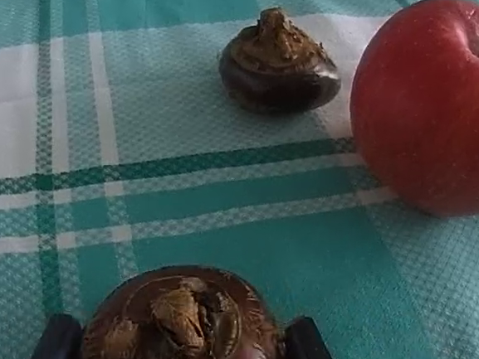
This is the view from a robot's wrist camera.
**If you set the red apple next to the dark brown fruit at (275, 68) on a table, which would be smaller?**
The dark brown fruit

**Would a person carrying the dark brown fruit at (275, 68) over to the red apple have to move it toward the right or the left side of the photo?**
Right

